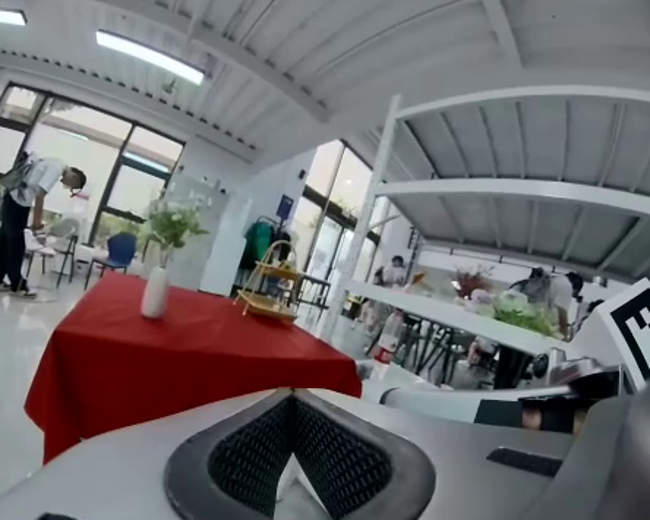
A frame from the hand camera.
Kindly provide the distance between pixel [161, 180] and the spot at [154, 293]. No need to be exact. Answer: approximately 3.7 meters
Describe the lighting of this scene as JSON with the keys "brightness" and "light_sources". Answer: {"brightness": "bright", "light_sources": ["ceiling lights", "large windows"]}
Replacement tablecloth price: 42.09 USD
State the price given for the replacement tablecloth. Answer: 42.09 USD
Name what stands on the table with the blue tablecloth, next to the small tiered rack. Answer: The tablecloth is red; a white vase of flowers.
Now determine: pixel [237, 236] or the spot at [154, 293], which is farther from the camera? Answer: pixel [237, 236]
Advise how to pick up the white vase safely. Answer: Grip the vase gently around its body and keep it upright so the flowers and any water don't spill.
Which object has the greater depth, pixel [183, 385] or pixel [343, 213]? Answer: pixel [343, 213]
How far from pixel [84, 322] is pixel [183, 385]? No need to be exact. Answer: approximately 0.2 meters
